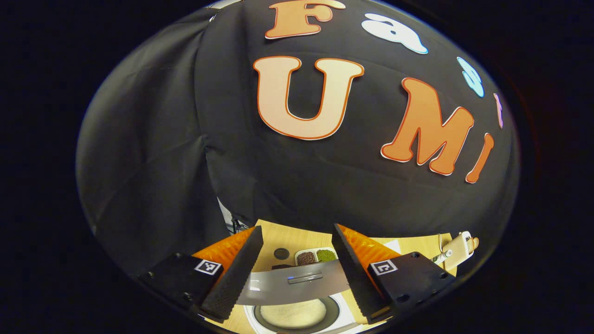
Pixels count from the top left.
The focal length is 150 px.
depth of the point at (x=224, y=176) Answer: 63.3 centimeters.
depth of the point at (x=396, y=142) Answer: 34.4 centimeters.
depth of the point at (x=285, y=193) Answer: 56.6 centimeters.
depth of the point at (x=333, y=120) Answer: 36.6 centimeters.
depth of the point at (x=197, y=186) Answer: 56.4 centimeters.
